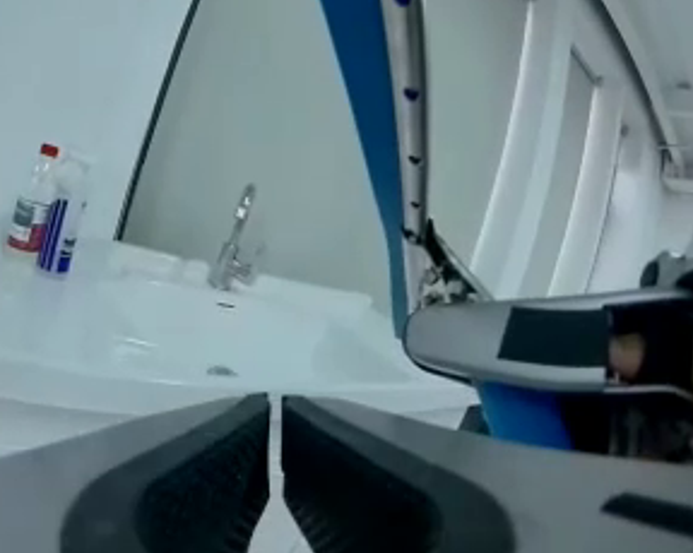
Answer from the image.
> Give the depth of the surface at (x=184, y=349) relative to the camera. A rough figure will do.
52 cm
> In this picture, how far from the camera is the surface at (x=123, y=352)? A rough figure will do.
43 cm
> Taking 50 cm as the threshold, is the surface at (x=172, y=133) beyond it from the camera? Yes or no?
yes
